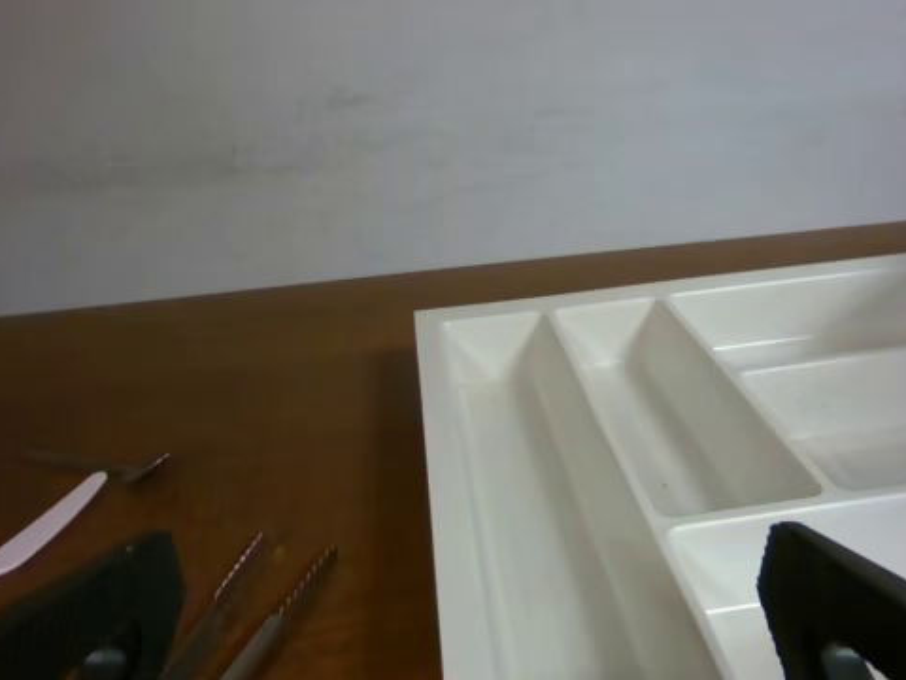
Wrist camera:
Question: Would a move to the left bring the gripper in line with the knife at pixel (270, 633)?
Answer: Yes.

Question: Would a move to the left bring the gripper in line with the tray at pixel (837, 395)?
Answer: No.

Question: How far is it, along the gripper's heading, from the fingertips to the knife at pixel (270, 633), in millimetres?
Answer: Approx. 119 millimetres.

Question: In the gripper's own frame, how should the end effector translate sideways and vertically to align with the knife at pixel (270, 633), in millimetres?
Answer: Left: 93 millimetres, then down: 168 millimetres.

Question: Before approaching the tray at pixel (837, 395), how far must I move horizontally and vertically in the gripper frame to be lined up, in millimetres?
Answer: Right: 216 millimetres, then down: 117 millimetres.

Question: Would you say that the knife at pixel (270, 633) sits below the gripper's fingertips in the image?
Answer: Yes.

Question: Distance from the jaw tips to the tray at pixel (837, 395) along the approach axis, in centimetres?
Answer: Approx. 24.3 centimetres.

